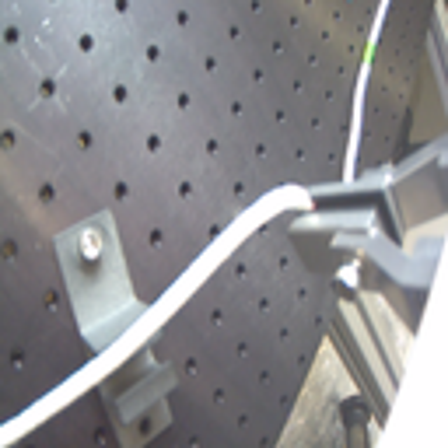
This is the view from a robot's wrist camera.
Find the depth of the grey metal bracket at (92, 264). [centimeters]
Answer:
Approx. 14.9 centimetres.
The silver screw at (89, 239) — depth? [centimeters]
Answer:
Approx. 14.7 centimetres.
